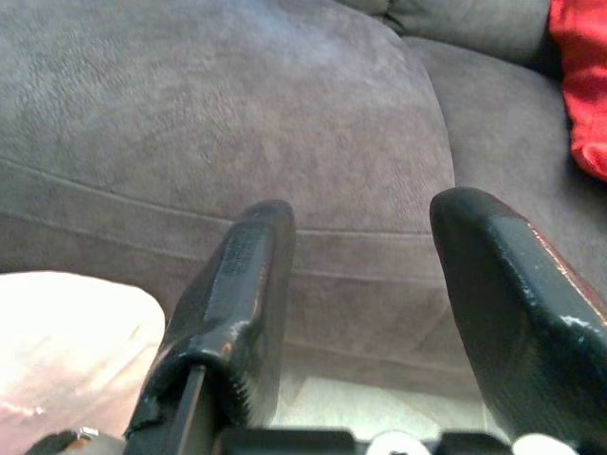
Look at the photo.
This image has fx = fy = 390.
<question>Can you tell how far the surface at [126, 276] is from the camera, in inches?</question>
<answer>Approx. 12.3in</answer>
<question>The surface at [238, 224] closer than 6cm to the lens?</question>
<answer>No</answer>
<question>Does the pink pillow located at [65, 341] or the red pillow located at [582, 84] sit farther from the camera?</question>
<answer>The red pillow</answer>
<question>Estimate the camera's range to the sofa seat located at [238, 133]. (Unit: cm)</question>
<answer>Approx. 29.2cm</answer>
